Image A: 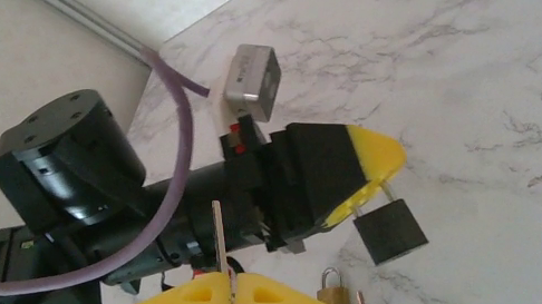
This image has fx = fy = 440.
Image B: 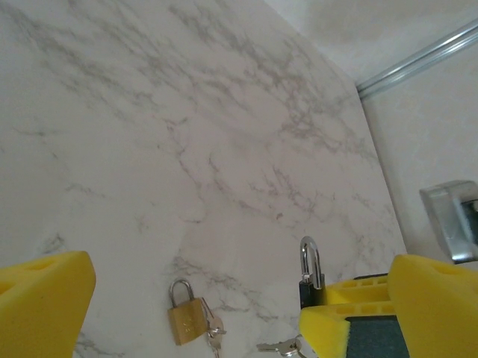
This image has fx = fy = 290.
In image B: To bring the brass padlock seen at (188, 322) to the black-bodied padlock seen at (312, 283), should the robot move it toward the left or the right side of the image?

right

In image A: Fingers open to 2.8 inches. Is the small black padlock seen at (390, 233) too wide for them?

No

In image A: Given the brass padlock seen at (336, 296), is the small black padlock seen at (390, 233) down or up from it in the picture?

up

